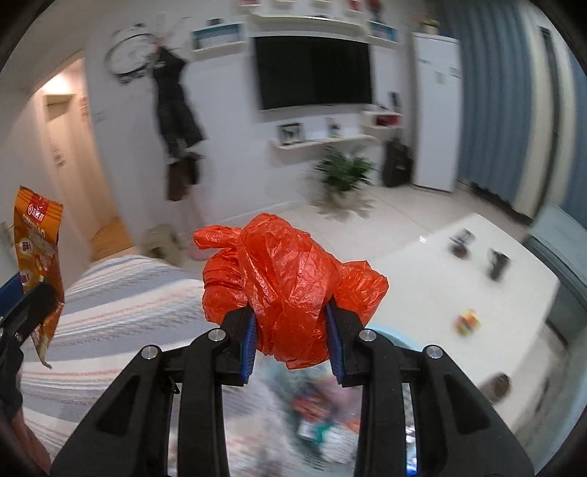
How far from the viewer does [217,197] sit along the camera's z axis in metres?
1.770

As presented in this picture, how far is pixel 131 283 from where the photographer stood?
35.8cm

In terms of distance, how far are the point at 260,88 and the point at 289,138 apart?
48.2 cm

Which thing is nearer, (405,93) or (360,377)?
(360,377)

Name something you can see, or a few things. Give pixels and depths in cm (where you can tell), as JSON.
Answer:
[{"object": "scrunched-up orange-red plastic bag", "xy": [290, 279], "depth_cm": 9.9}, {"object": "white table", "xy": [440, 279], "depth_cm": 68.7}, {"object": "potted plant", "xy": [343, 176], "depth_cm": 169.3}, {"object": "light blue bin", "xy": [389, 332]}]

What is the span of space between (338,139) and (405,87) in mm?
1119

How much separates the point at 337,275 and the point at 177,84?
4.487 feet

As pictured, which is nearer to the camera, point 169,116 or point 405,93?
point 169,116

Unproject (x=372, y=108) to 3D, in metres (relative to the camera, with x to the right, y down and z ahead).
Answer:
(0.766, -1.255, 1.817)

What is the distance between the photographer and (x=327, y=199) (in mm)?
2122

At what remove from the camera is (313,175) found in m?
1.982

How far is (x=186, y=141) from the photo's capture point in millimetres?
1133

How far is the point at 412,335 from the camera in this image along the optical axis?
1.785 ft

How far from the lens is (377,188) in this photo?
225.0 centimetres

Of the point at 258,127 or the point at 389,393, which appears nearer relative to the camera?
the point at 389,393

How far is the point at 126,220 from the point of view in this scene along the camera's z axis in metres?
1.536

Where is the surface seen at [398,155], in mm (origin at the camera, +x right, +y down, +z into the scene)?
(1109, -872, 2075)

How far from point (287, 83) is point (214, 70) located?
1.839 feet
